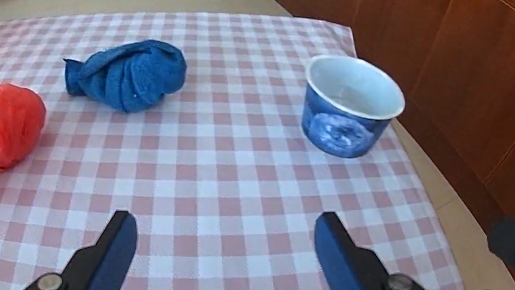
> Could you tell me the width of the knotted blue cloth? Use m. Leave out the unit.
0.056
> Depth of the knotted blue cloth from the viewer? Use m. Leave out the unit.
0.254
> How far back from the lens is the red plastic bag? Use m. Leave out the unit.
0.188
